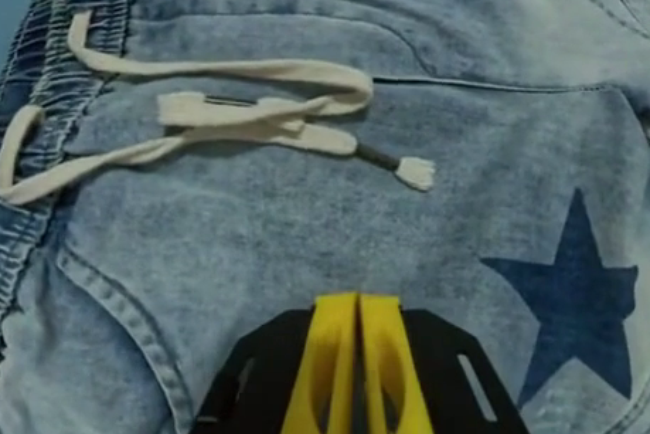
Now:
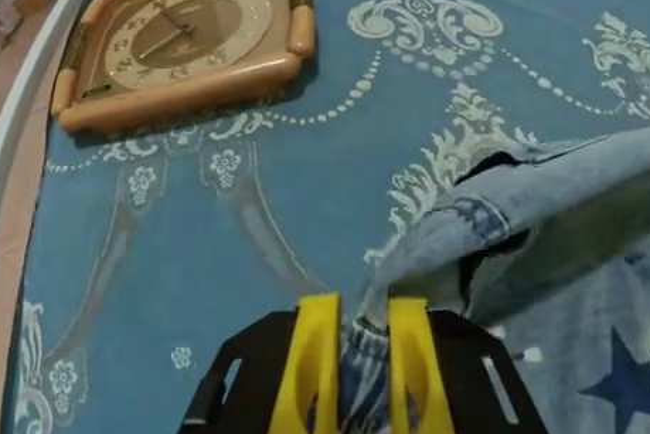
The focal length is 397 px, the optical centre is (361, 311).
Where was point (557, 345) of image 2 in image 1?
[463, 167]
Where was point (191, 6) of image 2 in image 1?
out of view
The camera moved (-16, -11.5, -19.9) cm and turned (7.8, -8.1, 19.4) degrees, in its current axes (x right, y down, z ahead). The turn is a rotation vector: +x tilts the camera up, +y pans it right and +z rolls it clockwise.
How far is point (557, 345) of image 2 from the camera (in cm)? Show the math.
Match in image 1: (463, 167)
Lens distortion: too large to triangulate
Depth ≈ 42.6 cm
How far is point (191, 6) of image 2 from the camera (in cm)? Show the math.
Match in image 1: out of view, so can't triangulate
Depth ≈ 57.0 cm
